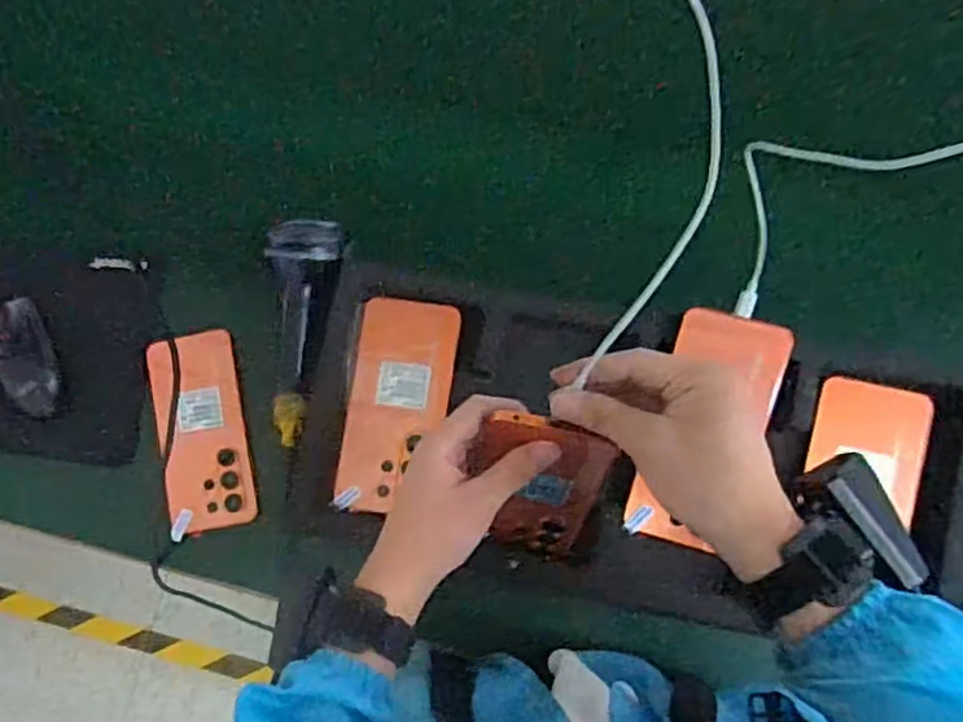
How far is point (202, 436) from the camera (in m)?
0.66
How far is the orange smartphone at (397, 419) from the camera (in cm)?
60.3
